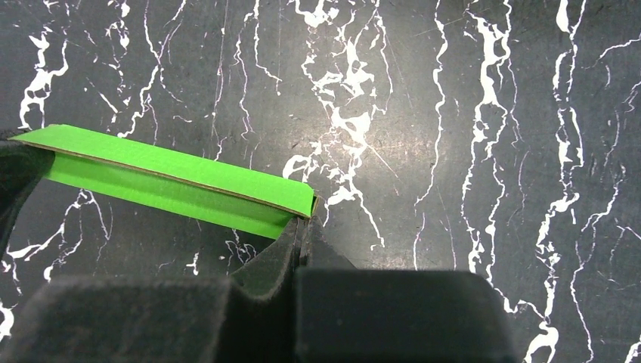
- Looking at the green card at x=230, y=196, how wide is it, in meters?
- Something like 0.028 meters.
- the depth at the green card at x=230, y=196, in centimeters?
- Estimated at 14.9 centimeters.
